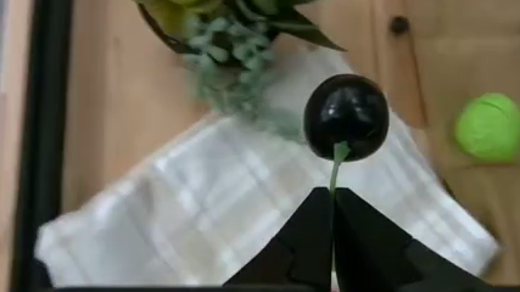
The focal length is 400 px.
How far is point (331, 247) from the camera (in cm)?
7.2
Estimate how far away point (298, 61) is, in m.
0.287
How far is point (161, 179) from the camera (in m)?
0.252
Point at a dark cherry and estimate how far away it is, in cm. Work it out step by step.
Pixel: (345, 117)
Opposite edges: (313, 150), (379, 88)
Apparent size = √((379 − 313)² + (150 − 88)²) = 91 px
True size ≈ 2.5 cm
Depth = focal length × true size ÷ apparent size = 400 × 2.5 ÷ 91 = 11.0 cm
